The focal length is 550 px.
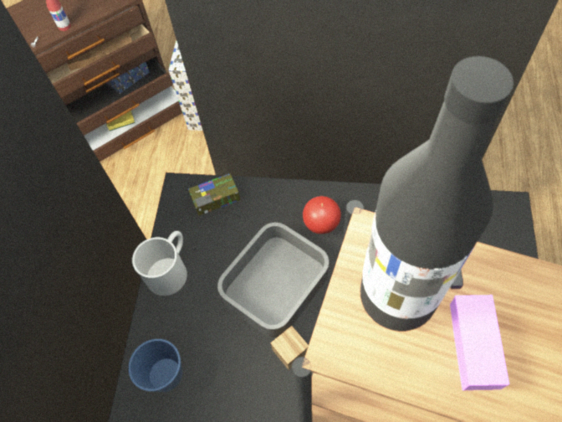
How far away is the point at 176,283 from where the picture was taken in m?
1.08

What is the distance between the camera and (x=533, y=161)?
2187 millimetres

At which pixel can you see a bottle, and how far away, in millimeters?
(435, 203), 328 millimeters

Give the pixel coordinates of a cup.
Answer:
(155,366)

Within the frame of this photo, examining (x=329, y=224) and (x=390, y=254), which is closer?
(x=390, y=254)

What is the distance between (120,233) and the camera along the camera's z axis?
1.40 meters

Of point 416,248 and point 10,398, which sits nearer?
point 416,248

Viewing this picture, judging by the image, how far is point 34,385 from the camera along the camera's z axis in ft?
3.38

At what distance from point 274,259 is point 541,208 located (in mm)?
1410

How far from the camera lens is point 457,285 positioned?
517 mm

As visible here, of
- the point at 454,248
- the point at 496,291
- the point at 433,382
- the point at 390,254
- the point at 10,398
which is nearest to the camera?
the point at 454,248

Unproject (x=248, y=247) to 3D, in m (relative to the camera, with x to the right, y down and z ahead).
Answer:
(-0.063, 0.072, 1.081)

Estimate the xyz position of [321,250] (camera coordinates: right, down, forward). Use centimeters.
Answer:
(8.0, 7.8, 106.9)

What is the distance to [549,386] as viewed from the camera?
478 mm

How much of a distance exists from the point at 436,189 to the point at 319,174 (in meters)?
1.44

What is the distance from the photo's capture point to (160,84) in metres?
2.29

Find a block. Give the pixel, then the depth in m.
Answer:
(478,343), 0.477 m

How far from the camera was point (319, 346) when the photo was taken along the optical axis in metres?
0.51

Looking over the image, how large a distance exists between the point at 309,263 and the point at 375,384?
629mm

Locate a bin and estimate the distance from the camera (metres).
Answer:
(273, 279), 1.102 metres

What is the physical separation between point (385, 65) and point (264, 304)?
643 mm
